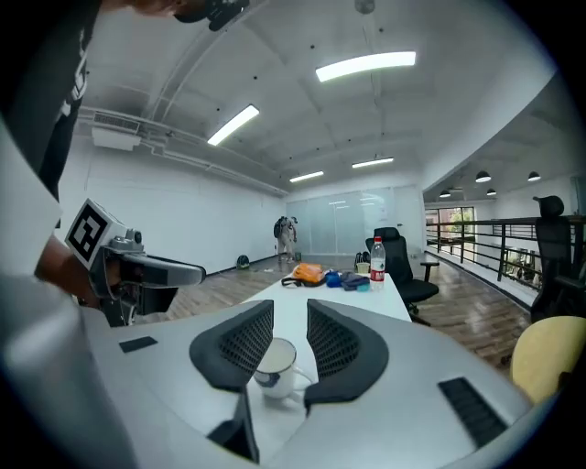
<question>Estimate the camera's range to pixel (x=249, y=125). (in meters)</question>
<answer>Along the camera's viewing axis, pixel (x=249, y=125) is 3.01 meters out.</answer>
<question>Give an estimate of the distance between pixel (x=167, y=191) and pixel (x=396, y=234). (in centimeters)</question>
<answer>Measured in 3D, the distance from pixel (x=167, y=191) to pixel (x=396, y=234) is 449 centimeters.</answer>
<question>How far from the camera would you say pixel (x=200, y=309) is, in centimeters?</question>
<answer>Measured from the camera, pixel (x=200, y=309) is 184 centimeters away.</answer>
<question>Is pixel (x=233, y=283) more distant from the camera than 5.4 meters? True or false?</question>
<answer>false</answer>
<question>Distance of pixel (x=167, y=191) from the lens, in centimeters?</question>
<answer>The z-distance from the camera to pixel (x=167, y=191) is 256 centimeters.</answer>
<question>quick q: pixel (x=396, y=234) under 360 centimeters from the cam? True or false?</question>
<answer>true</answer>
